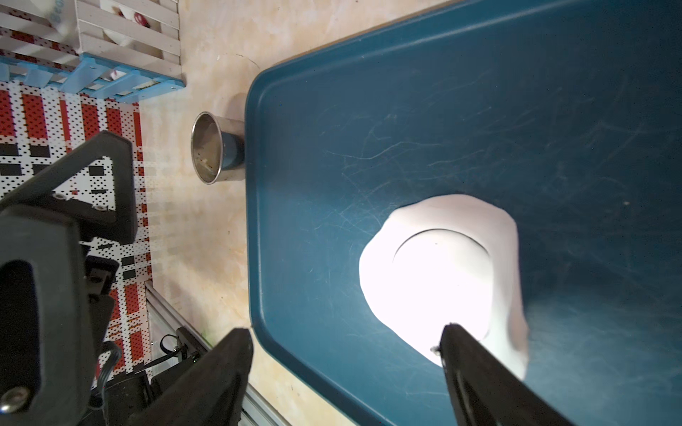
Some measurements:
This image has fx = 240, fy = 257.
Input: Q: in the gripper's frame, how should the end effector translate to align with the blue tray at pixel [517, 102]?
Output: 0.085 m to the right, 0.079 m up
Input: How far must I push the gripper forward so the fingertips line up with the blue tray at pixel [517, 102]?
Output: ~0.066 m
